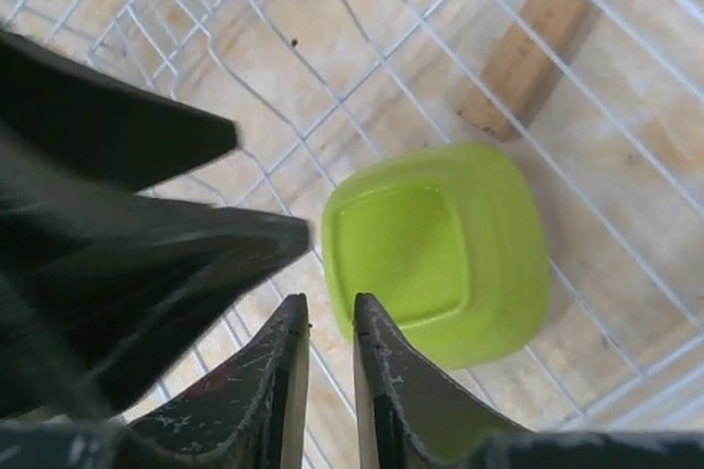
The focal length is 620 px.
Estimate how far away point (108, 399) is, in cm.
15.9
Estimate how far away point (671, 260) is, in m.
0.27
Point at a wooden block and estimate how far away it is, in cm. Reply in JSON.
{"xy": [522, 72], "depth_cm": 29.4}
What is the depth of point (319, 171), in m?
0.36
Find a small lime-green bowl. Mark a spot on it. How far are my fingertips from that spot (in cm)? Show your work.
Where the fingertips would meet: at (330, 305), depth ≈ 14.9 cm
Small lime-green bowl: at (433, 240), depth ≈ 25.0 cm
Forward = object depth − fingertip depth = 25.0 − 14.9 = 10.1 cm
Right of the fingertips ≈ 3.9 cm
Down from the fingertips ≈ -1.2 cm
Total distance = √(forward² + right² + down²) = √(10.1² + 3.9² + (-1.2)²) = 10.9 cm
